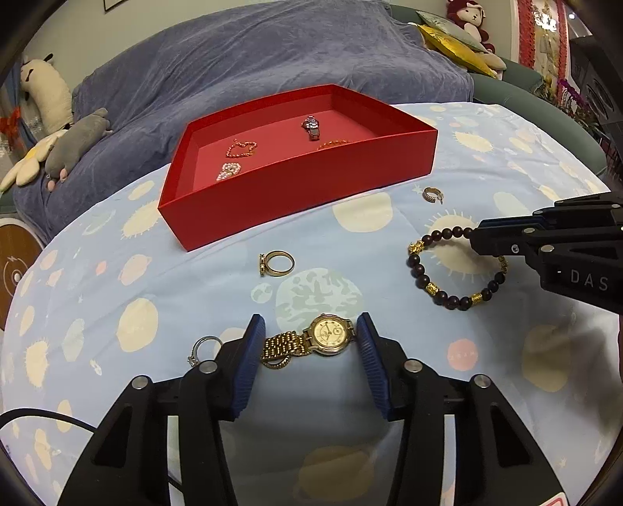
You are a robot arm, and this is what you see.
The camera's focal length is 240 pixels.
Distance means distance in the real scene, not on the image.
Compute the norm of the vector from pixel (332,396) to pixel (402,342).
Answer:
47 millimetres
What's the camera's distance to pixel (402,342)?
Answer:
120 millimetres
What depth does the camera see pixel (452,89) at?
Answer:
765 millimetres
